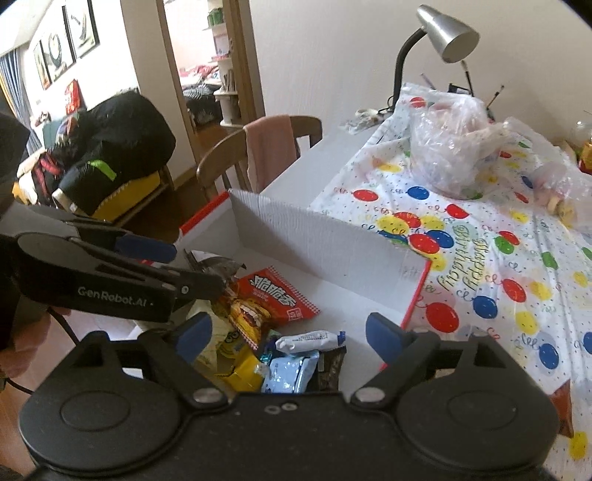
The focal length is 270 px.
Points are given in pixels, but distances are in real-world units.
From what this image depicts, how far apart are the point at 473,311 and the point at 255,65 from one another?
277.3cm

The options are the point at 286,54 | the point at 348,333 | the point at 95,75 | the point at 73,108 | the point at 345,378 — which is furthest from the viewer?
the point at 73,108

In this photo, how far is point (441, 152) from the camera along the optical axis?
0.439 m

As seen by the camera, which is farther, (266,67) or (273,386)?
(266,67)

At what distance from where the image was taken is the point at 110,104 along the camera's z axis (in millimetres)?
1334

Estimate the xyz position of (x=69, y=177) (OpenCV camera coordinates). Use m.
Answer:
(-1.266, -0.424, 1.164)

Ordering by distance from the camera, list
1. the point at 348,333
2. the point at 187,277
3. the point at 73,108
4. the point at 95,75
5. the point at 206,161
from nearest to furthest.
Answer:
the point at 187,277 < the point at 348,333 < the point at 206,161 < the point at 95,75 < the point at 73,108

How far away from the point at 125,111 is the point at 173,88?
48.1cm

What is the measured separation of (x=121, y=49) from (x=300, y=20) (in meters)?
1.336

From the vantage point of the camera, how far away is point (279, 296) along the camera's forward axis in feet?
1.109

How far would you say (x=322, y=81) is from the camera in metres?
0.939

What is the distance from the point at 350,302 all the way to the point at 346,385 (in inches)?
4.42

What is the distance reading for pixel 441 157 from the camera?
0.446 meters

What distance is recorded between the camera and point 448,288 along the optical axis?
346mm

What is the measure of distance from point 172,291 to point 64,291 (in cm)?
5.3

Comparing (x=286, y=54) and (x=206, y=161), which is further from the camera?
(x=286, y=54)

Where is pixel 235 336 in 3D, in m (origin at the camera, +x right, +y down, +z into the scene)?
(-0.063, 0.097, 0.302)

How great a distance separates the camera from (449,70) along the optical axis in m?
0.668

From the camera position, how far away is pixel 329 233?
322mm

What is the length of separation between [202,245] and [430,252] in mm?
341

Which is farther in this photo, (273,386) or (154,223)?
(154,223)

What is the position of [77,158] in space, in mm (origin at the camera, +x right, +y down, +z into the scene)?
(-1331, -582, 1270)

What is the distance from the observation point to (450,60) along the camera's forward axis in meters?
0.496
